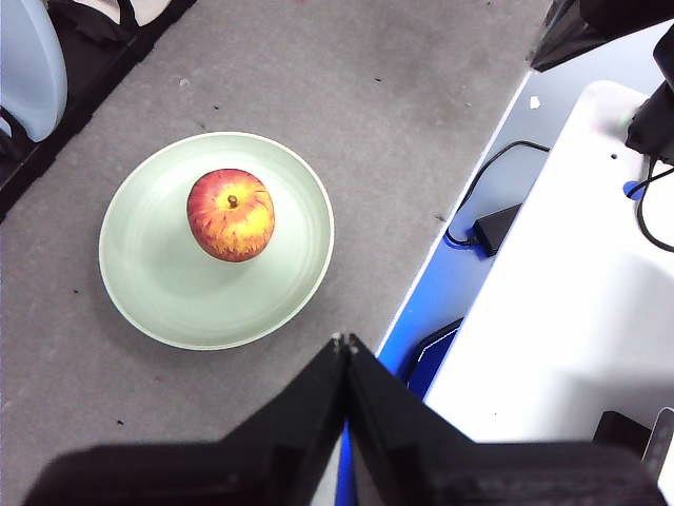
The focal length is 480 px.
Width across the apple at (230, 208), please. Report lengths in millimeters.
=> 68 mm.
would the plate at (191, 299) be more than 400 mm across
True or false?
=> False.
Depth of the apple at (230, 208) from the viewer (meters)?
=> 0.370 m.
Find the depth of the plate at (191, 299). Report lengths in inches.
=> 16.3 in.
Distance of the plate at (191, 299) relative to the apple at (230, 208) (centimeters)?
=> 9.8 cm.
